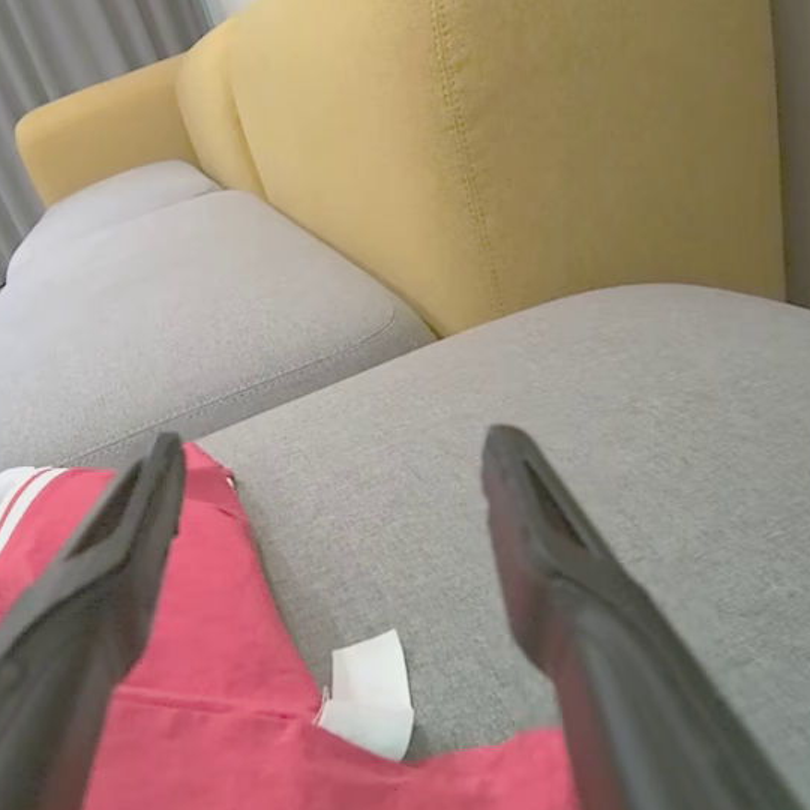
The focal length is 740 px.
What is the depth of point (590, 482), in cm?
30.2
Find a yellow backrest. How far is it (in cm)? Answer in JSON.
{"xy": [498, 62], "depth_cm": 53.9}
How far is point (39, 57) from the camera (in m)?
3.252
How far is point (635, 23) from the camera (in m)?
0.543
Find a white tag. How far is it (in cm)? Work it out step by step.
Position in the image: (365, 714)
Opposite edges: (332, 680), (410, 699)
Apparent span = √((410 - 332)² + (699 - 680)²) = 80 px
True span ≈ 2.7 cm
Depth = focal length × true span / apparent span = 740 × 2.7 / 80 = 25.0 cm
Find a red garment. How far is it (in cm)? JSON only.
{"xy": [233, 789], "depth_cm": 19.4}
